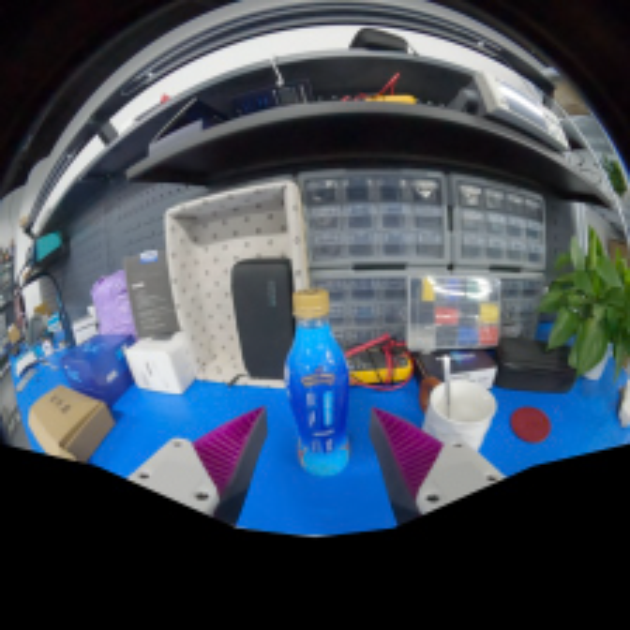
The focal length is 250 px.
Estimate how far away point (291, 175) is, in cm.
51.0
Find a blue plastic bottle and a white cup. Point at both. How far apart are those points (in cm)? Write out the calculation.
Blue plastic bottle: at (322, 392), depth: about 20.7 cm
White cup: at (459, 409), depth: about 23.1 cm
Offset across the image: about 16.5 cm
Depth offset = 23.1 - 20.7 = 2.4 cm
Straight-line distance = sqrt(offset across the image^2 + depth offset^2) = sqrt(16.5^2 + 2.4^2) = 16.7 cm
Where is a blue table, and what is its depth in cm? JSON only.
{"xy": [316, 499], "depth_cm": 22.7}
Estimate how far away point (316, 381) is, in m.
0.203
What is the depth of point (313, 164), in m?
0.475
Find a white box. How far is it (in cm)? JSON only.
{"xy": [161, 361], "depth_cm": 41.4}
